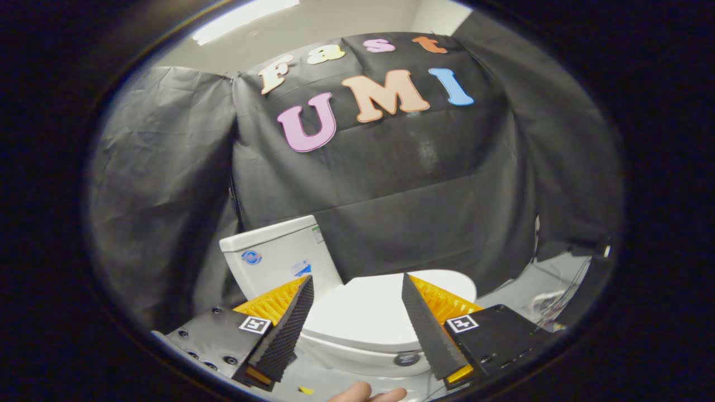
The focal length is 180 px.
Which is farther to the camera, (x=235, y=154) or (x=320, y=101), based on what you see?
(x=235, y=154)

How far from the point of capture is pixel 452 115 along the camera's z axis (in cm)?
66.3

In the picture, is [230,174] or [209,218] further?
[230,174]

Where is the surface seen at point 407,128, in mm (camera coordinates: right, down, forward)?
(195, -394, 697)

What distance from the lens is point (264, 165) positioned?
0.81 metres

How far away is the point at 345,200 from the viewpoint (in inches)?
30.75

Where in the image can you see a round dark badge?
[406, 358]

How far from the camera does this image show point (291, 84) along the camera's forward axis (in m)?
0.71

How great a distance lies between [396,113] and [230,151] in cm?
90.1

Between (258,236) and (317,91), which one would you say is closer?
(258,236)

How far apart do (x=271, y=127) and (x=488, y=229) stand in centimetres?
122.0

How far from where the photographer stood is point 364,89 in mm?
662

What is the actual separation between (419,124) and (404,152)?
0.559 feet

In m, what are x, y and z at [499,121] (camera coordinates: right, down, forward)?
(0.720, -0.518, 0.643)

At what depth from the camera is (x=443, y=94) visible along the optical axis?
64.7 cm

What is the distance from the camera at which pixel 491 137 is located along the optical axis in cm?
66.7

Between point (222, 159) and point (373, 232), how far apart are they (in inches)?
35.06

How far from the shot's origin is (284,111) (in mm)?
754
